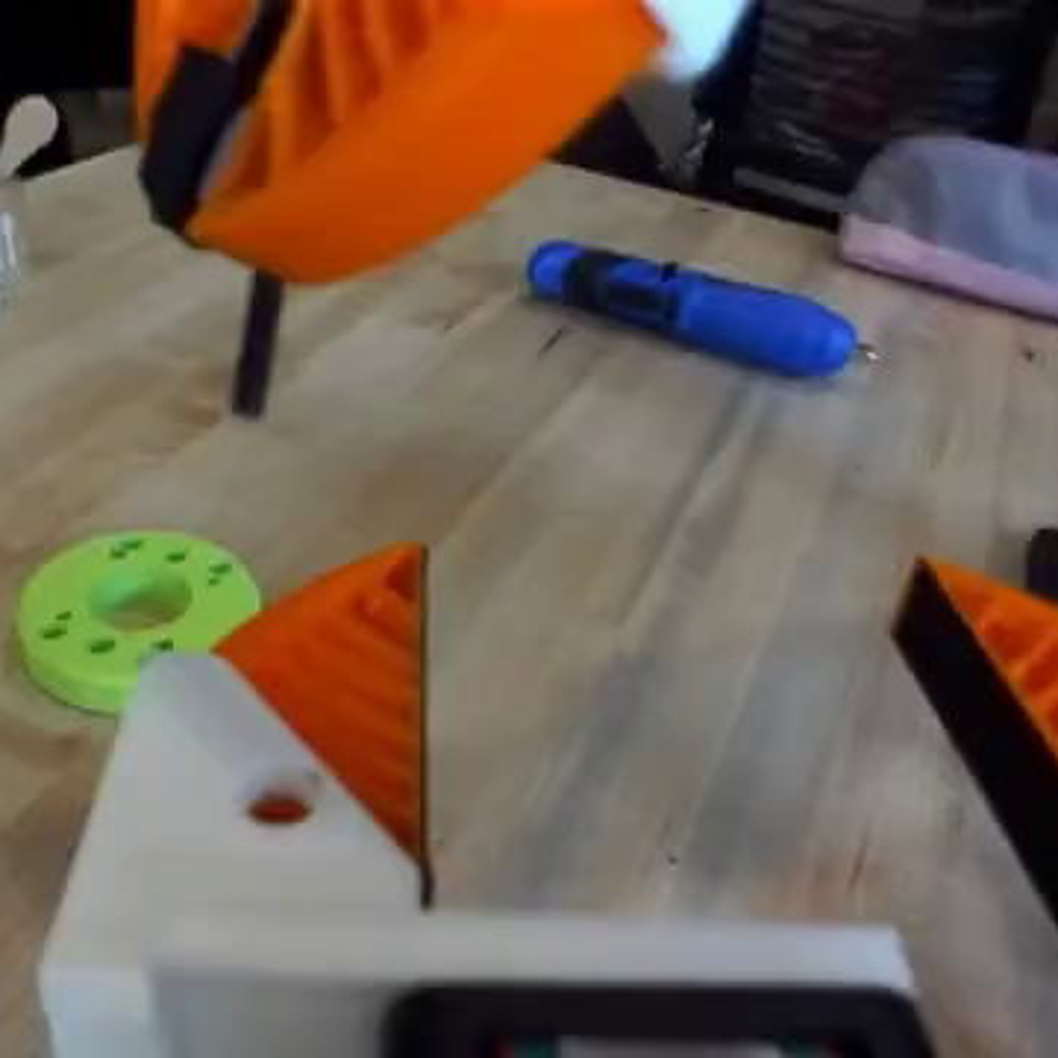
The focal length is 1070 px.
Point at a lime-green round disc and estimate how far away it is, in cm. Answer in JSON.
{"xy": [136, 598], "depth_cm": 41.6}
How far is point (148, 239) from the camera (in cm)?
72.8
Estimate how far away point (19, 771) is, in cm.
35.6
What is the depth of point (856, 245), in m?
0.81
